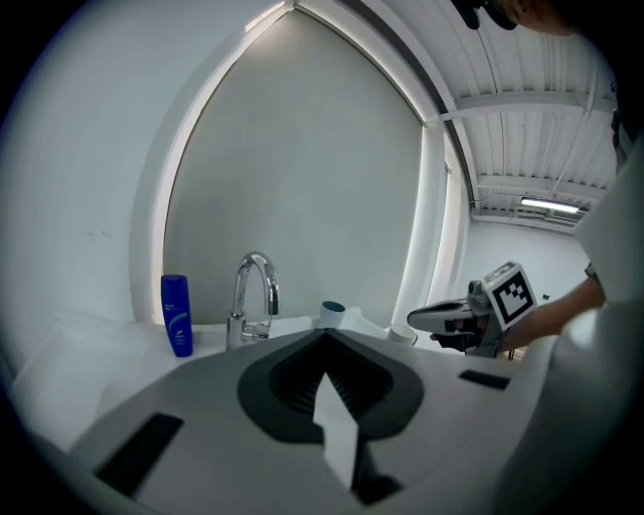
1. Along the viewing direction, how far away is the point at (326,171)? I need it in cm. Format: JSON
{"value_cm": 58.5}
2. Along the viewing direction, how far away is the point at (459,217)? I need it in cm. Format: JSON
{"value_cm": 156.9}
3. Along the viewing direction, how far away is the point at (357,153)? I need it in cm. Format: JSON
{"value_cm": 66.2}
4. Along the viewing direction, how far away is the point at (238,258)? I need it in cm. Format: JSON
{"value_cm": 46.2}
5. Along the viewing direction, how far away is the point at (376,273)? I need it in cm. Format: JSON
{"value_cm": 92.7}
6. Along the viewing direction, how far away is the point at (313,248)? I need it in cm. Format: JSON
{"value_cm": 62.1}
